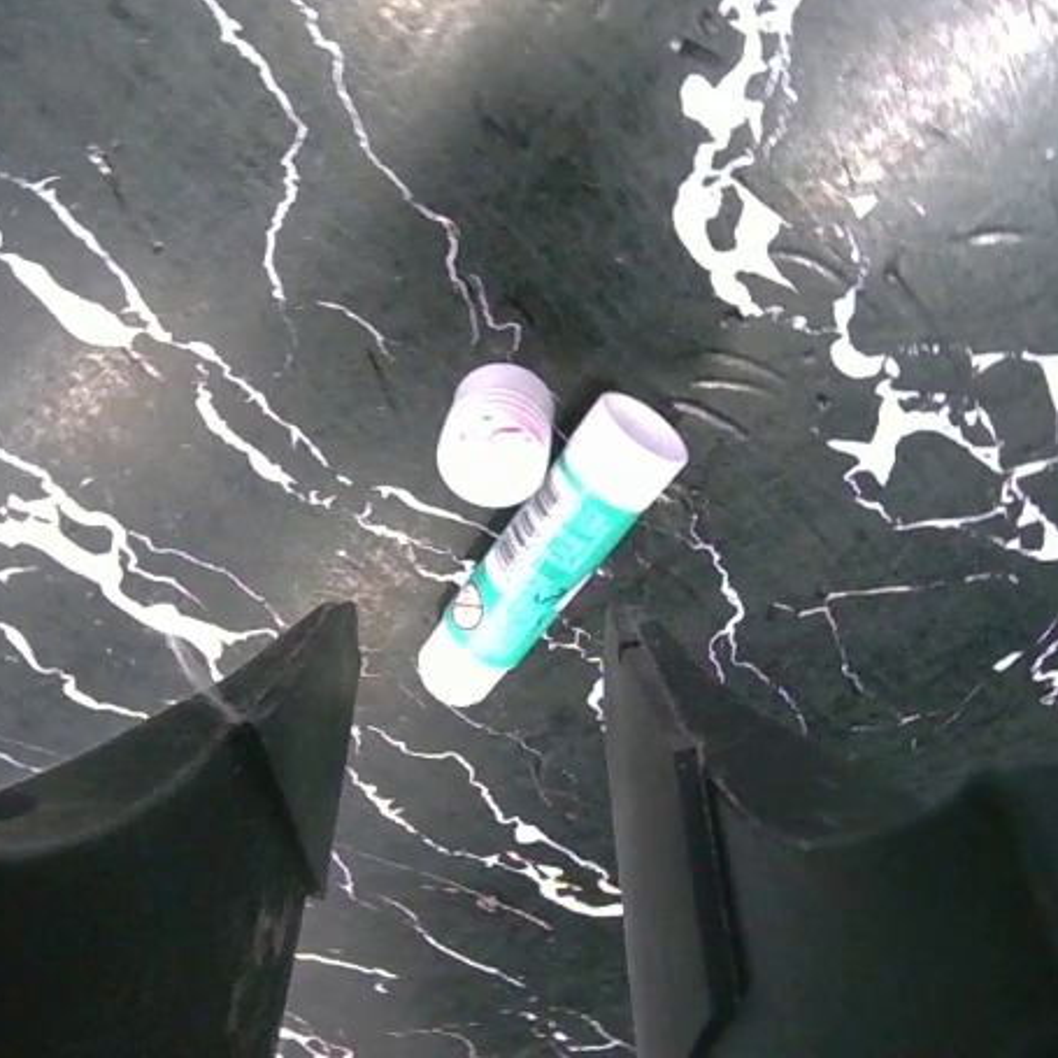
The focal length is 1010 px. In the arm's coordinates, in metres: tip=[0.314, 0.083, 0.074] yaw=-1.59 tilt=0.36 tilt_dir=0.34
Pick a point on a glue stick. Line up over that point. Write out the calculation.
Glue stick: at (624, 454)
Going straight down, the gripper lands at: (510, 492)
Offset right in the picture ≈ 0.020 m
Offset up in the picture ≈ 0.007 m
Picture right, in the arm's axes = (cos(yaw), sin(yaw)) = (cos(-1.59), sin(-1.59)) = (-0.019, -1.000)
Picture up, in the arm's axes = (-sin(yaw), cos(yaw)) = (1.000, -0.019)
Move = offset right × picture right + offset up × picture up = 0.020 × (-0.019, -1.000) + 0.007 × (1.000, -0.019) = (0.007, -0.020) m
Goal = tip + move = (0.314, 0.083) + (0.007, -0.020) = (0.321, 0.063) m
Distance to move = √(0.007² + (-0.020)²) = 0.021 m
Already lined up (within 0.02 m)? 0.021 ≥ 0.02, so no
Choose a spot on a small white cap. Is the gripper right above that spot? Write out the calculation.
Small white cap: at (461, 680)
Going straight down, the gripper lands at: (510, 492)
Offset right in the picture ≈ -0.011 m
Offset up in the picture ≈ -0.048 m
Picture right, in the arm's axes = (cos(yaw), sin(yaw)) = (cos(-1.59), sin(-1.59)) = (-0.019, -1.000)
Picture up, in the arm's axes = (-sin(yaw), cos(yaw)) = (1.000, -0.019)
Move = offset right × picture right + offset up × picture up = -0.011 × (-0.019, -1.000) + (-0.048) × (1.000, -0.019) = (-0.048, 0.012) m
Goal = tip + move = (0.314, 0.083) + (-0.048, 0.012) = (0.266, 0.095) m
Distance to move = √((-0.048)² + 0.012²) = 0.049 m
Lined up (within 0.02 m)? 0.049 ≥ 0.02, so no
